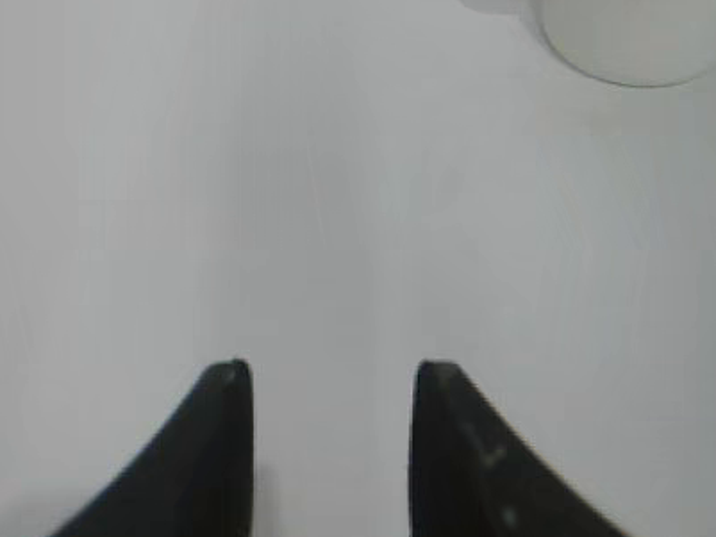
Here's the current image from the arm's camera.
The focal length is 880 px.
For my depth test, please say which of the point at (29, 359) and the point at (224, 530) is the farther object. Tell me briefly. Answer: The point at (29, 359) sits farther back.
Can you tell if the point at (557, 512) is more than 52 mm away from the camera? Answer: Yes
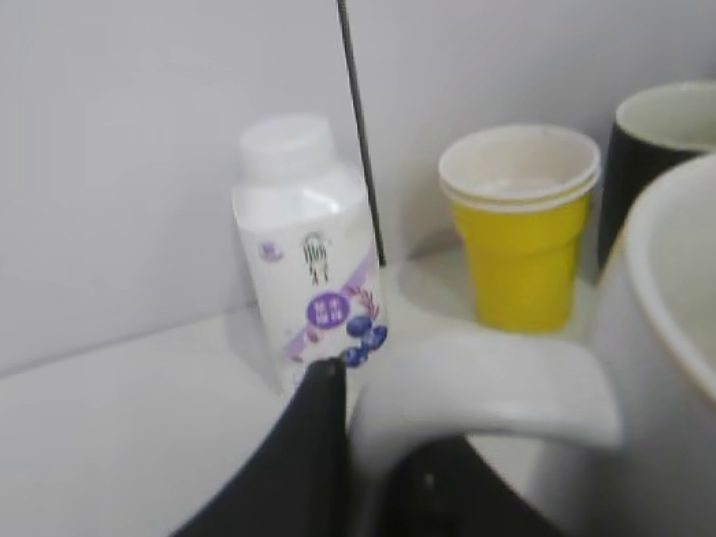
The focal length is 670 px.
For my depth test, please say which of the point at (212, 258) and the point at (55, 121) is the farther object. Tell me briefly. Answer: The point at (212, 258) sits farther back.
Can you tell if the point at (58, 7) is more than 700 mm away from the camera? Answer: No
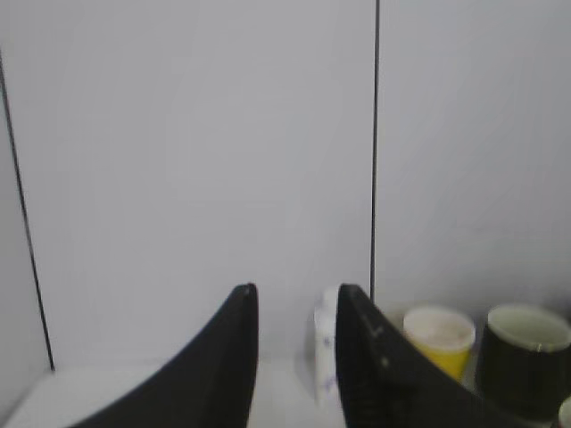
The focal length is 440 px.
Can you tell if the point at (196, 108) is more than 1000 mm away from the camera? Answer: No
